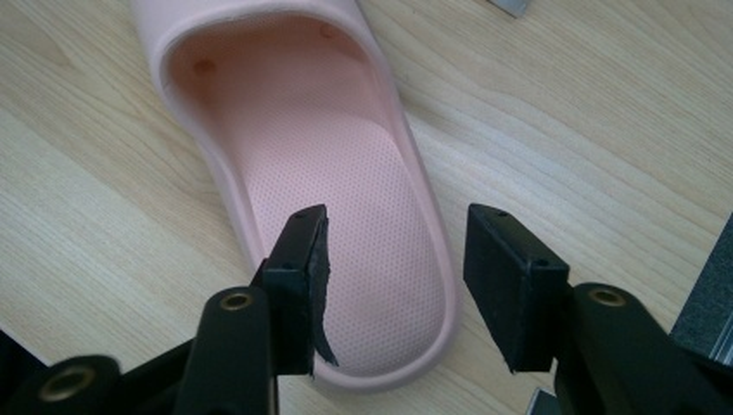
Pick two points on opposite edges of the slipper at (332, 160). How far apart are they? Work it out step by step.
Physical size: about 8.7 cm
Endpoints: (228, 211), (407, 124)
Size in the image = sqrt((407 - 228)^2 + (211 - 124)^2) = 199 px
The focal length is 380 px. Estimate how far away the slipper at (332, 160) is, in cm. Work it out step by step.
Depth = focal length * physical size / size in the image = 380 * 8.7 / 199 = 16.6 cm
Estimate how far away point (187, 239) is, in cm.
18.8
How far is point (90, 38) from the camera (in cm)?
20.7
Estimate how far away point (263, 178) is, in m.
0.17
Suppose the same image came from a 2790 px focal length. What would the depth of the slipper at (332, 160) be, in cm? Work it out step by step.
Depth = focal length * physical size / size in the image = 2790 * 8.7 / 199 = 122.0 cm
